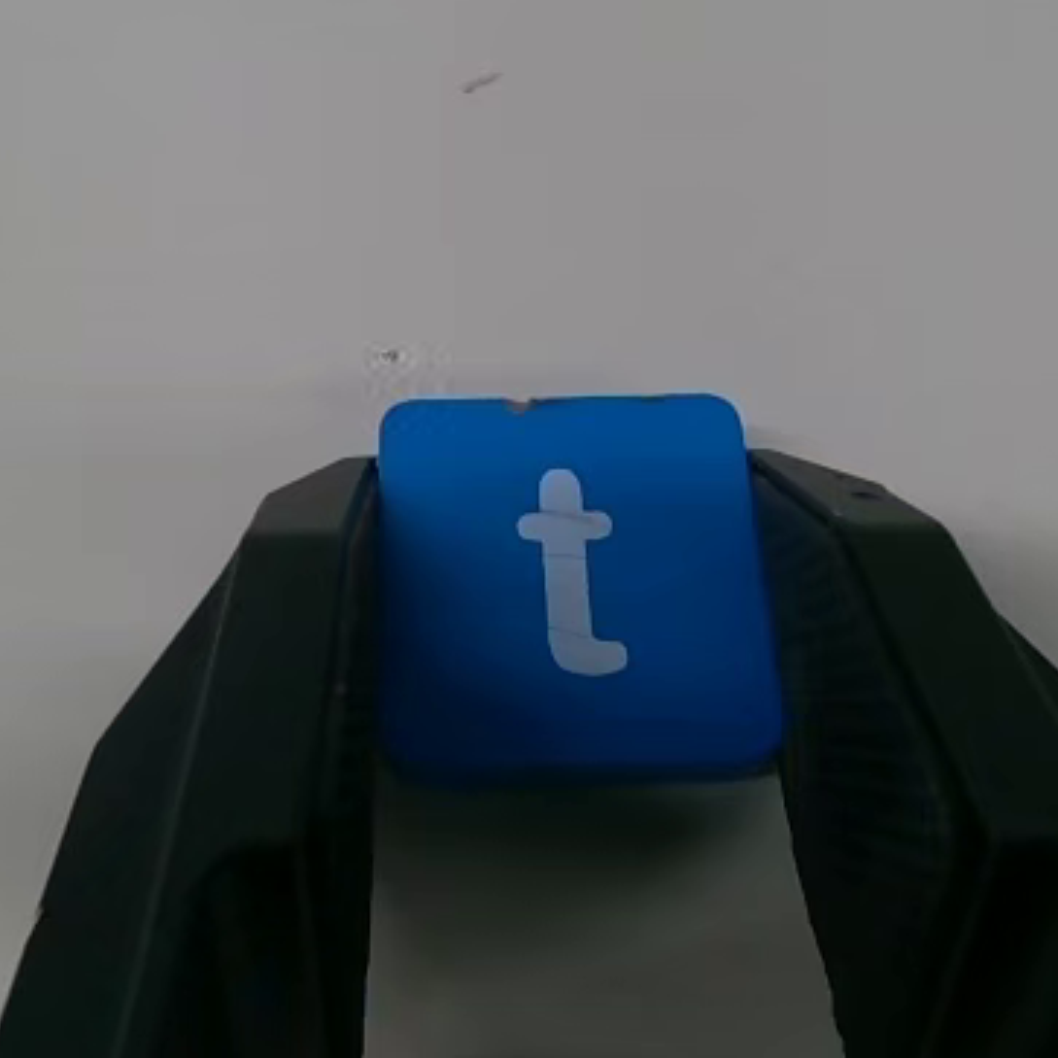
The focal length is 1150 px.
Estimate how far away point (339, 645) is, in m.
0.069
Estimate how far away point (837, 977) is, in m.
0.074
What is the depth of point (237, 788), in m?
0.061
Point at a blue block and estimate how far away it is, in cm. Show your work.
Pixel: (575, 633)
Endpoints: (575, 401), (581, 780)
Apparent span = √((581 − 575)² + (780 − 401)²) = 379 px
Physical span ≈ 3.0 cm
Distance from the camera = focal length × physical span / apparent span = 1150 × 3.0 / 379 = 9.1 cm
